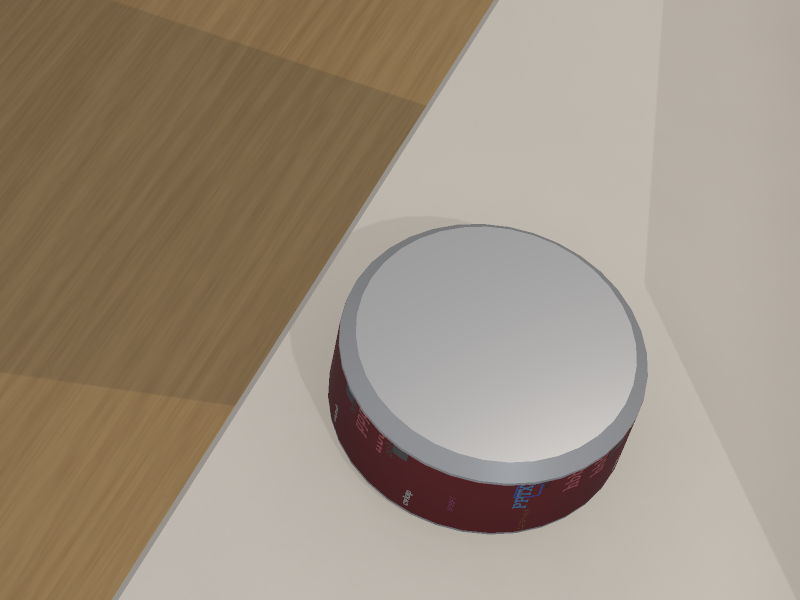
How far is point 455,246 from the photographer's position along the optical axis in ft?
1.92

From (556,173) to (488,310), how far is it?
9.2 cm

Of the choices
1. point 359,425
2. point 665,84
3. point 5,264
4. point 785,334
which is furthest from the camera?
point 5,264

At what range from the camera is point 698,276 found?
25.05 inches

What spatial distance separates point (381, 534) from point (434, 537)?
0.048 ft

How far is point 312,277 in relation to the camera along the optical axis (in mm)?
1638

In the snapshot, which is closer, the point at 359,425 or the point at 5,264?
the point at 359,425

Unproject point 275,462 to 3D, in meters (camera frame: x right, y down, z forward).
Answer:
(-0.034, 0.045, 0.578)

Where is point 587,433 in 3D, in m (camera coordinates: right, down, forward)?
(0.049, 0.035, 0.555)

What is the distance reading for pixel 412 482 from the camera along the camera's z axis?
0.56 m

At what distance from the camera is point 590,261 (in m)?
0.63

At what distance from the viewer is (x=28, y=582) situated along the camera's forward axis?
145.3 centimetres

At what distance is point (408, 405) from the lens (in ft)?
1.81

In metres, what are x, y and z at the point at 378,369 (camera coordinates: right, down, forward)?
(-0.006, 0.018, 0.558)

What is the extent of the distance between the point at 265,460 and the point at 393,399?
47 millimetres

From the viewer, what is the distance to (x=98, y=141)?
168.7 centimetres

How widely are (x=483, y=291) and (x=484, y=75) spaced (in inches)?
4.60

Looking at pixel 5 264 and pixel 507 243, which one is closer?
pixel 507 243

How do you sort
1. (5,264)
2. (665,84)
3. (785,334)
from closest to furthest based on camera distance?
(785,334) < (665,84) < (5,264)

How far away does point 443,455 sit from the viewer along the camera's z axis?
54.7 centimetres

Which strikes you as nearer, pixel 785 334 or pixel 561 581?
pixel 561 581

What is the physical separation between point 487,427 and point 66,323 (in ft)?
3.50

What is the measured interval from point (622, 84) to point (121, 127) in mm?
1065
